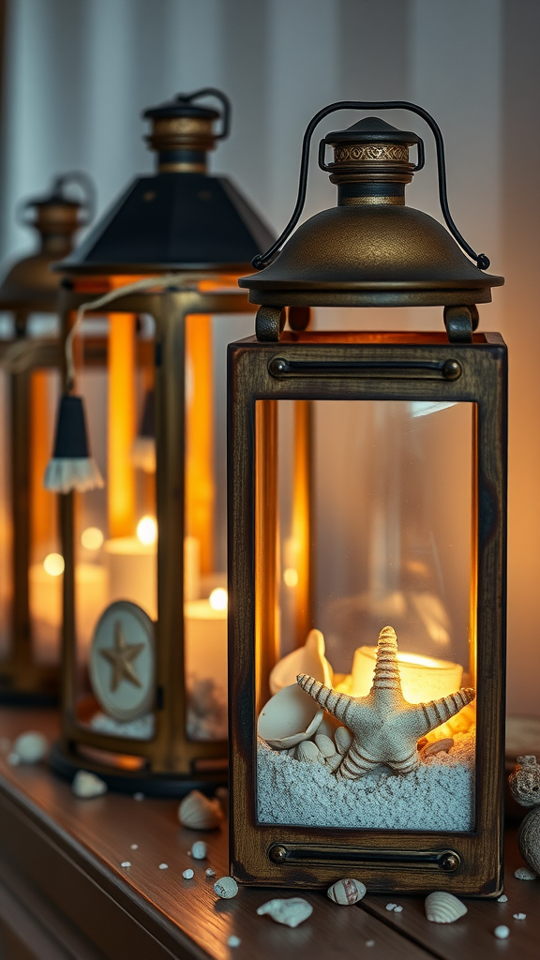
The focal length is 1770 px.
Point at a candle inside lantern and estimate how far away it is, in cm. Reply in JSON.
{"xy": [206, 667], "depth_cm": 99.5}
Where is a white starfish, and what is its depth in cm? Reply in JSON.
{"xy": [383, 715], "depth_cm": 82.5}
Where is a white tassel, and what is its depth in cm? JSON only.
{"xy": [72, 474], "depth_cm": 97.9}
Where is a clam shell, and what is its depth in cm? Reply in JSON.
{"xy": [303, 664], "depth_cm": 86.1}
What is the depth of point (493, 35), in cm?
99.8
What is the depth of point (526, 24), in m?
0.98
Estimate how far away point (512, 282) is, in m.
1.00
